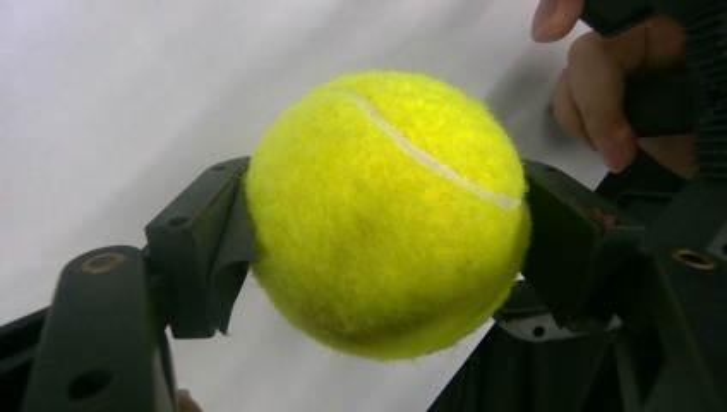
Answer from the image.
**Question:** the yellow tennis ball at <386, 213> or the point at <264, 361> nearer to camera
Reply in plain English.
**Answer:** Looks like the yellow tennis ball at <386, 213>.

**Question:** Of the point at <534, 356> and the point at <199, 79>, which one is farther from the camera? Reply in plain English.
**Answer:** The point at <534, 356> is the farther one.

**Question:** Less than 6.1in from the camera: is that where the point at <559, 352> is?
**Answer:** no

**Question:** Compare the point at <546, 114> with the point at <455, 210>: which one is closer to the camera? Reply in plain English.
**Answer:** The point at <455, 210> is closer.

**Question:** How far does the point at <585, 67> lie from the point of view of this shot, in inches? Reply in plain English.
**Answer:** Maybe 6.4in.

**Question:** So how far is the yellow tennis ball at <386, 213> from the point at <455, 210>, in inches? Reply in plain English.
**Answer:** It's about 0.5in.

**Question:** How far is the point at <199, 79> from the point at <264, 361>, in inches? Reply in plain English.
**Answer:** Somewhere around 5.2in.

